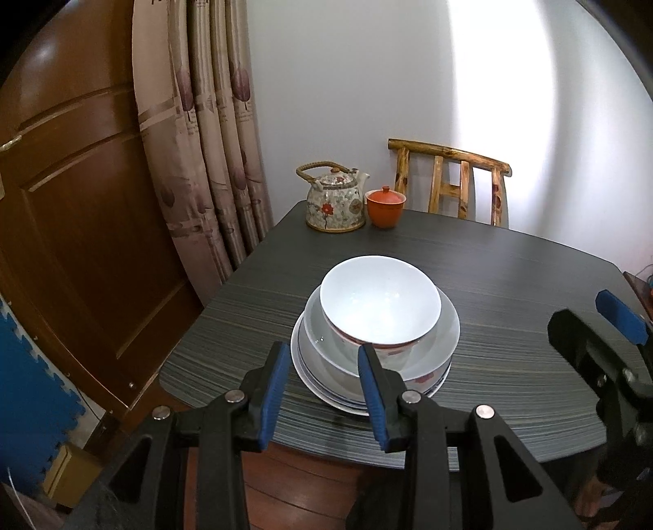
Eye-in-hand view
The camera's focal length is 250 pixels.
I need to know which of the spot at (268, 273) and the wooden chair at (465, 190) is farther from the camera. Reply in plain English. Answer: The wooden chair at (465, 190).
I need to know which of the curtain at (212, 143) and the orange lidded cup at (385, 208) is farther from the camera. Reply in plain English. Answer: The curtain.
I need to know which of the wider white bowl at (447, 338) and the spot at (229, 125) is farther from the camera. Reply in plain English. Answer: The spot at (229, 125).
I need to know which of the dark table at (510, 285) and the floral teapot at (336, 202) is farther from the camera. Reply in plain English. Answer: The floral teapot.
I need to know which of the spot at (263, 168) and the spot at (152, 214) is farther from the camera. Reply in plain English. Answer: The spot at (263, 168).
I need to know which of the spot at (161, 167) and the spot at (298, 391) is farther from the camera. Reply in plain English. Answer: The spot at (161, 167).
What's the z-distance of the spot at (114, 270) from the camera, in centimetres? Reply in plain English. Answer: About 59.7 cm.
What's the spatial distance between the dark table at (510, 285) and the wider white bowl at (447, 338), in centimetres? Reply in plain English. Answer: About 28.6 cm apart.
